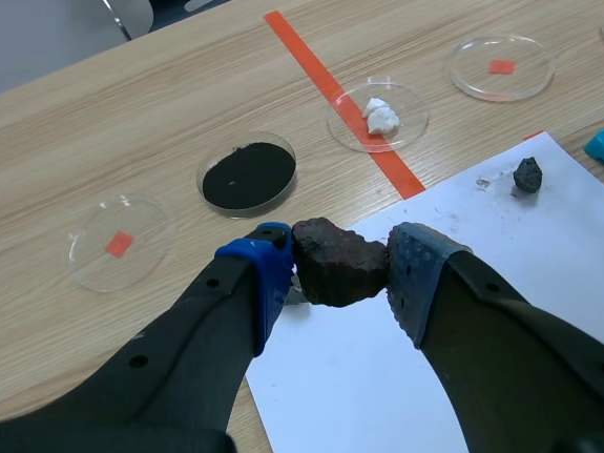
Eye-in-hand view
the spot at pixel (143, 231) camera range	14 inches
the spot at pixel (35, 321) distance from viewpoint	13 inches
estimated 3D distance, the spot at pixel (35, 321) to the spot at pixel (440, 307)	13 inches
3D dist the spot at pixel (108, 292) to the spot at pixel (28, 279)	3 inches
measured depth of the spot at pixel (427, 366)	10 inches
